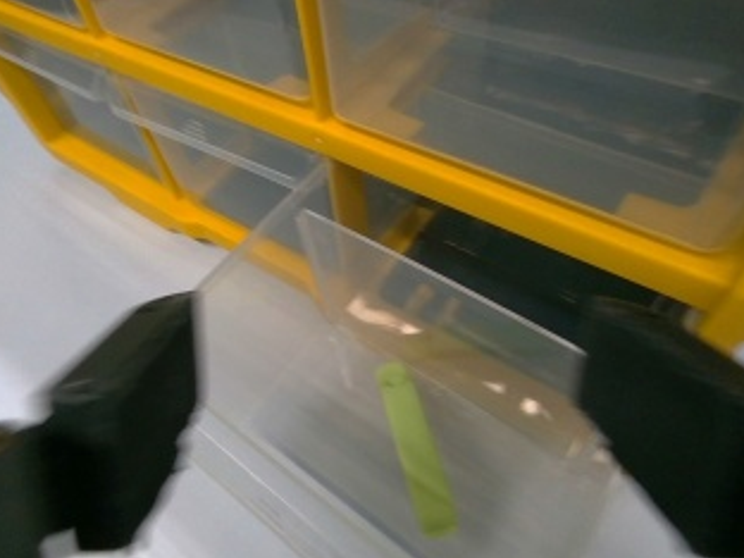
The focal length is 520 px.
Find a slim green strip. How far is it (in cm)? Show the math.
Location: (416, 449)
Edges: (391, 364), (442, 535)
Size in the image = √((442 − 391)² + (535 − 364)²) = 178 px
Actual size ≈ 6.5 cm
Depth = focal length × actual size ÷ size in the image = 520 × 6.5 ÷ 178 = 19.0 cm
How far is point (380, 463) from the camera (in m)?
0.218
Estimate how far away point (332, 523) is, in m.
0.113
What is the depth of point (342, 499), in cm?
21.1
